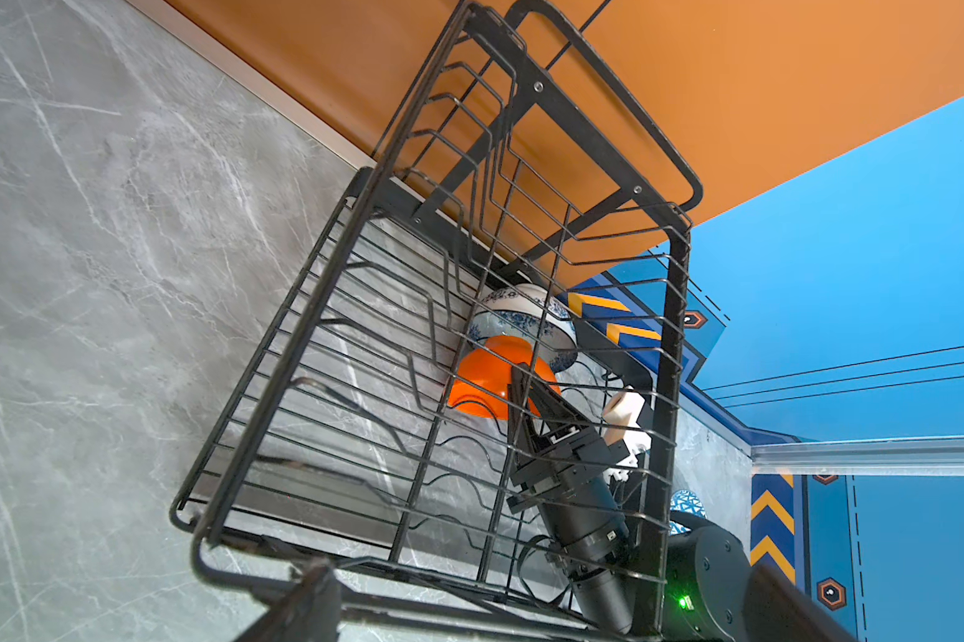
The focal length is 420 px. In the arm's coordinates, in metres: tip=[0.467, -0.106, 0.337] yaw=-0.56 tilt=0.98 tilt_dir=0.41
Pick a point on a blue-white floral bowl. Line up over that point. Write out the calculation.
Blue-white floral bowl: pixel (524, 314)
Where the gripper would land: (275, 517)
Offset right in the picture ≈ 0.155 m
Offset up in the picture ≈ 0.162 m
Picture right, in the arm's axes = (cos(yaw), sin(yaw)) = (cos(-0.56), sin(-0.56)) = (0.847, -0.531)
Picture up, in the arm's axes = (-sin(yaw), cos(yaw)) = (0.531, 0.847)
Move = offset right * picture right + offset up * picture up = 0.155 * (0.847, -0.531) + 0.162 * (0.531, 0.847) = (0.217, 0.055) m
Goal = tip + move = (0.467, -0.106) + (0.217, 0.055) = (0.684, -0.051) m
Distance to move = sqrt(0.217^2 + 0.055^2) = 0.224 m
Lined up before moving (within 0.02 m)? 0.224 >= 0.02, so no
